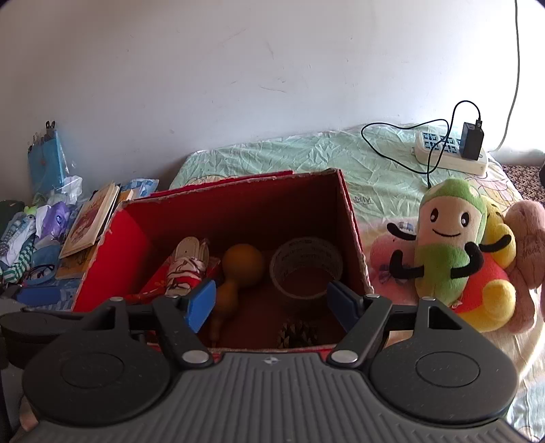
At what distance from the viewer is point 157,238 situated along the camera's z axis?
36.6cm

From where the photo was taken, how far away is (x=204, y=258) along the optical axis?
0.306 meters

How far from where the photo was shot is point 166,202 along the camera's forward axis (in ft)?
1.018

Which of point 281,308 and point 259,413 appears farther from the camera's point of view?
point 281,308

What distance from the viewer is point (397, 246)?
256mm

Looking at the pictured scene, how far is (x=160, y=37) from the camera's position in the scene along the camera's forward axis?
1.402 feet

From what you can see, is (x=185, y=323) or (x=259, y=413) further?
(x=185, y=323)

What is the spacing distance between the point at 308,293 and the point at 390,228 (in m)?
0.133

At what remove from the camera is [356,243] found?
0.202 metres

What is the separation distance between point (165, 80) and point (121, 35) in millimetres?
181

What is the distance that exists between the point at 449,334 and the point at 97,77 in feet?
2.593

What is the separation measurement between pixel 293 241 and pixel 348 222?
9.1cm

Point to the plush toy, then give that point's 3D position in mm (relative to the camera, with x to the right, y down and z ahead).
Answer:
(446, 245), at (159, 23, 193)

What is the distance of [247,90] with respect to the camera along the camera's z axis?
1.758ft

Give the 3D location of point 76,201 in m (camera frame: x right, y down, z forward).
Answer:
(-0.646, -0.064, 0.652)

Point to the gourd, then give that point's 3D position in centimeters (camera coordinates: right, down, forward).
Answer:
(240,269), at (-4.0, 5.8, 30.4)

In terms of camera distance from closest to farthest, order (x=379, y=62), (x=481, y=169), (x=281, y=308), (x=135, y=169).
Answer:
(x=281, y=308)
(x=481, y=169)
(x=379, y=62)
(x=135, y=169)

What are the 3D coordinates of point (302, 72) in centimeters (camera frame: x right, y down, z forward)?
(6.6, -33.2, 49.8)

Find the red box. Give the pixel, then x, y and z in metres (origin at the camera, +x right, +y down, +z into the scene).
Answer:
(352, 232), at (0.068, 0.009, 0.211)

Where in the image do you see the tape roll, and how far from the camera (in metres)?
[306,258], 0.327 metres

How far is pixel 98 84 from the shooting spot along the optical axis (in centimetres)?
49.3
